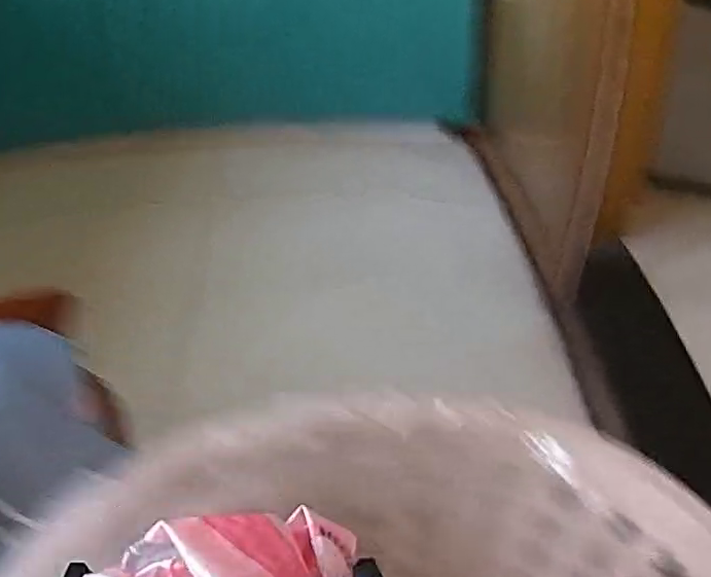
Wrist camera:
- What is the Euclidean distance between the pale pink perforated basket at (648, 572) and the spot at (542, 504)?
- about 0.05 m
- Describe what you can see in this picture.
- A blurry view shows a pale pinkish container with a crumpled pink and white item in front of it, on a light floor with a teal wall behind and a doorway on the right.
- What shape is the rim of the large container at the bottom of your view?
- The rim is rounded, curving in a wide arc.
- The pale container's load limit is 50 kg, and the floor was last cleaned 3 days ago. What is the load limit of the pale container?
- 50 kg
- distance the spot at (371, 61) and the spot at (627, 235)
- about 0.67 m
